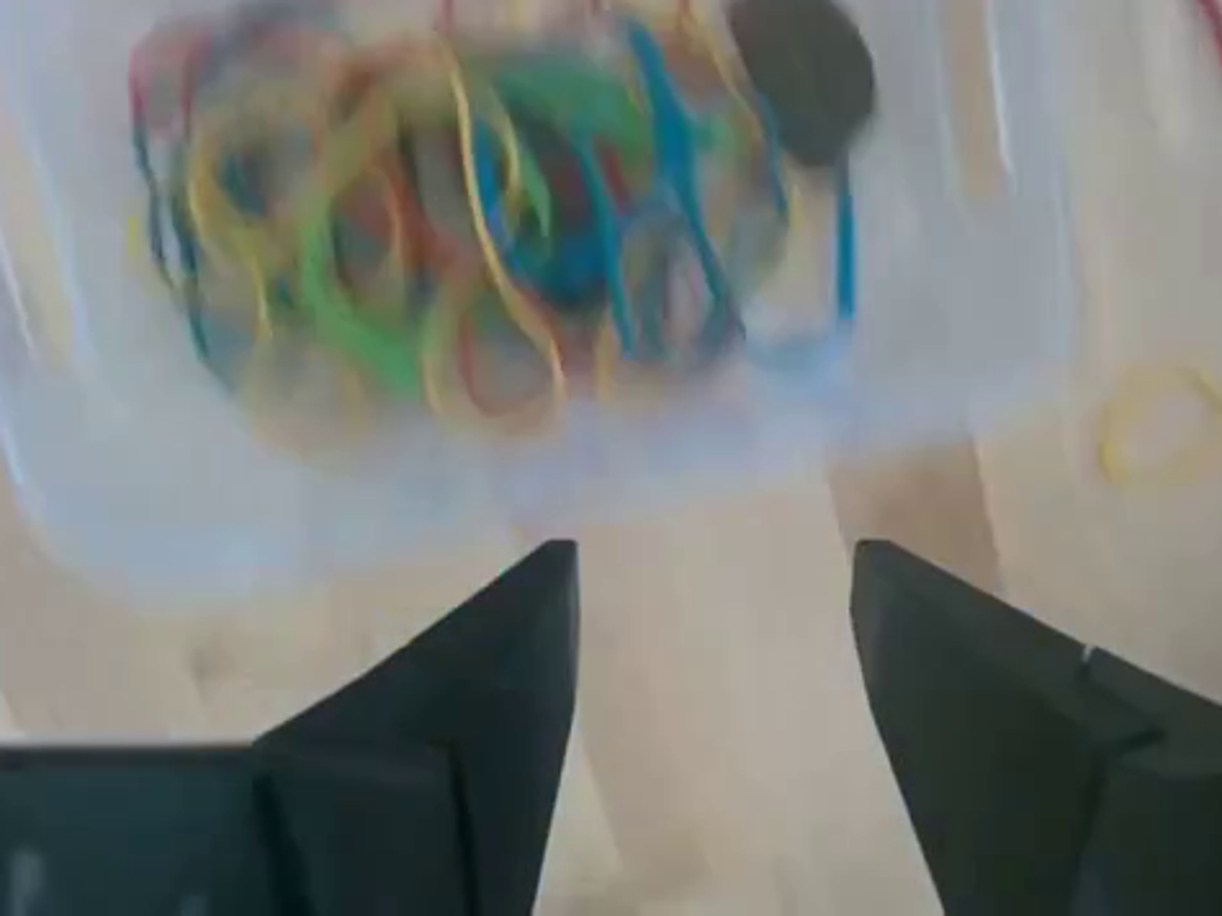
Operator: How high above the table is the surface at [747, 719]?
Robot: 0.0 cm
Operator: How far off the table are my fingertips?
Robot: 12.7 cm
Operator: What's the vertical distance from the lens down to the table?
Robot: 22.9 cm
